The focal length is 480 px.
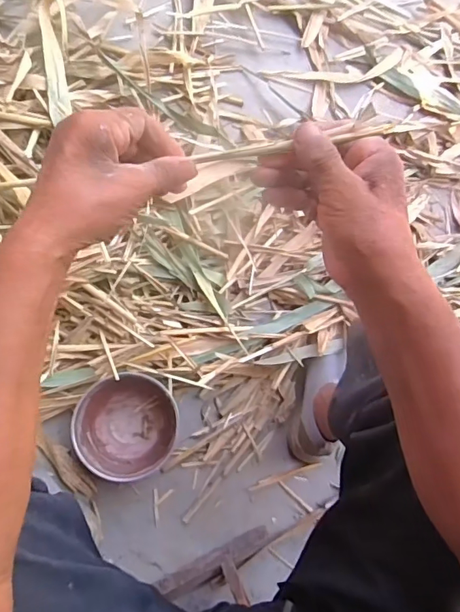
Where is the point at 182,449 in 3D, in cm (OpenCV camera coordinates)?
(-7.9, 24.0, 80.4)

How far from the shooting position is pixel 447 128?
1.016m

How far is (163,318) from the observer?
0.814 metres

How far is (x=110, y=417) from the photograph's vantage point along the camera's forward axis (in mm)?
800

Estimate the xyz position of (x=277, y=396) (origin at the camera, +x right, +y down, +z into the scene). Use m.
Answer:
(0.082, 0.157, 0.836)

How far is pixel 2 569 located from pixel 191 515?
545mm

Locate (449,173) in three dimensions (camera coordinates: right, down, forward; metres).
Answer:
(0.460, -0.277, 1.005)

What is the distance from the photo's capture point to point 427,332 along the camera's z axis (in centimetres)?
31.9

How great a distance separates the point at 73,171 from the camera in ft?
0.992

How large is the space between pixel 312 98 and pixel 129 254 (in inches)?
20.66

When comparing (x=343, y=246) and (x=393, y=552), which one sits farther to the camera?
(x=393, y=552)

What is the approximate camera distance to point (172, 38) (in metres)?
0.919

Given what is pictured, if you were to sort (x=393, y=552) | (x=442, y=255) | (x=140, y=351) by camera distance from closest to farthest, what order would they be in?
(x=393, y=552)
(x=140, y=351)
(x=442, y=255)

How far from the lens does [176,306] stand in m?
0.820

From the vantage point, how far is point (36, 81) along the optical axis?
29.71 inches

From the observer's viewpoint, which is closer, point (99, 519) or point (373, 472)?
point (373, 472)

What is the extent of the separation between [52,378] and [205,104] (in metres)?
0.565

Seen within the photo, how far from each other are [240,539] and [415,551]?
0.453 metres

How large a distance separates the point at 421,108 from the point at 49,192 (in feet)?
3.139

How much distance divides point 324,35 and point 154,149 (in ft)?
2.770

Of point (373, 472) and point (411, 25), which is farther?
point (411, 25)

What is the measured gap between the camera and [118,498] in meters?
0.795

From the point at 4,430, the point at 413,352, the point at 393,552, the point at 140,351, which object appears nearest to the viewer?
the point at 4,430
